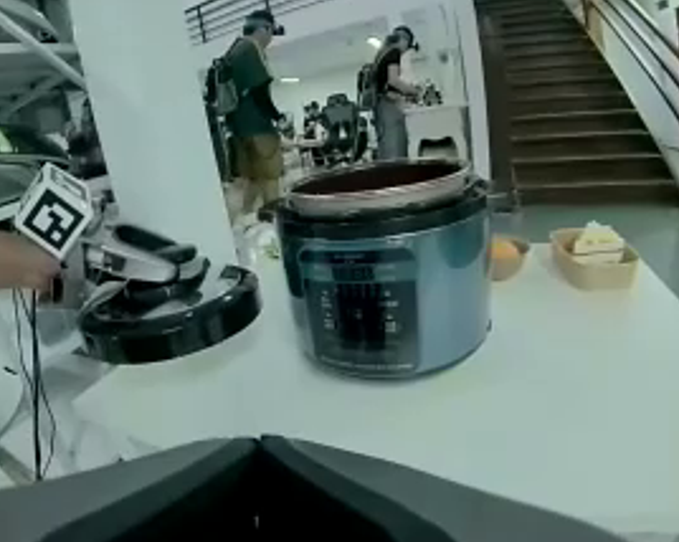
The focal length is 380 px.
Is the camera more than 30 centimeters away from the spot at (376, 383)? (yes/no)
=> yes
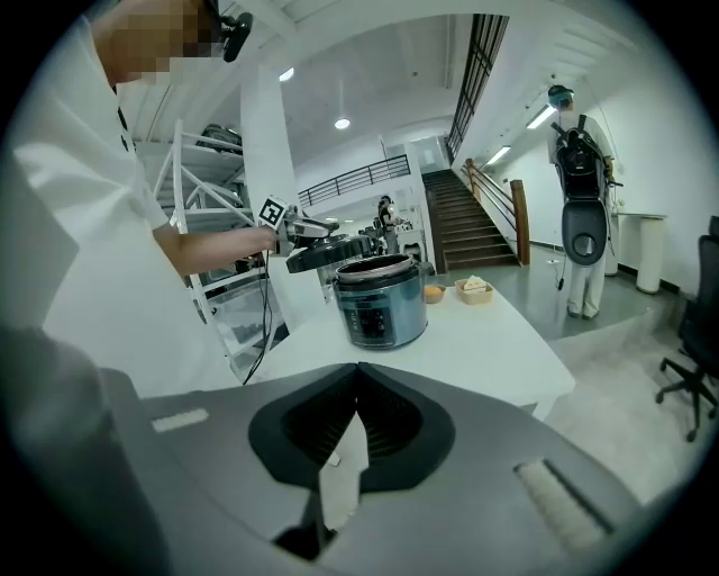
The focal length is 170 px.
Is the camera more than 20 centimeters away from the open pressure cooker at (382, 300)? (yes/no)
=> yes
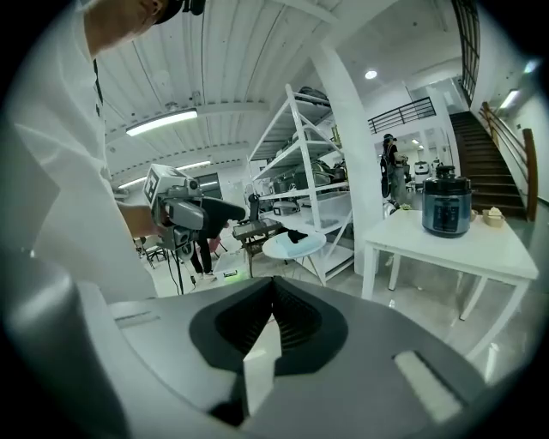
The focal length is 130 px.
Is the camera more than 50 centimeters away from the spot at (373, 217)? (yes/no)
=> yes
